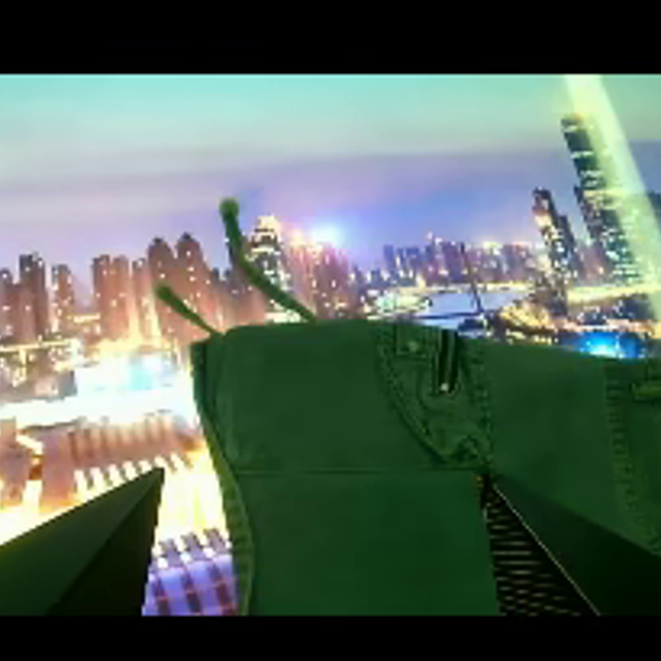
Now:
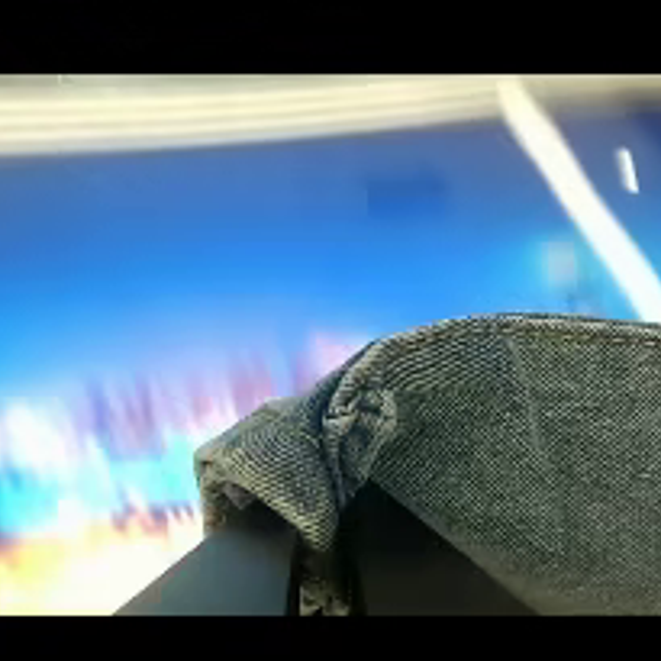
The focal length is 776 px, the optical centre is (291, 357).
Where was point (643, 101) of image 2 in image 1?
out of view
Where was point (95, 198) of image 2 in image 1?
out of view
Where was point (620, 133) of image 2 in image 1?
out of view
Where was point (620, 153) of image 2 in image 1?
out of view
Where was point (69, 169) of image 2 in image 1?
out of view
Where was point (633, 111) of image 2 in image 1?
out of view
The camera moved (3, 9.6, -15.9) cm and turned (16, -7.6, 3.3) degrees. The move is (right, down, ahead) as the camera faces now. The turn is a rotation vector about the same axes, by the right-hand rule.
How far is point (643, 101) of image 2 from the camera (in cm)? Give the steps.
Match in image 1: out of view, so can't triangulate
Depth by eye ≈ 91.9 cm
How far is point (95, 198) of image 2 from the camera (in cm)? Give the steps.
Match in image 1: out of view, so can't triangulate
Depth by eye ≈ 80.7 cm
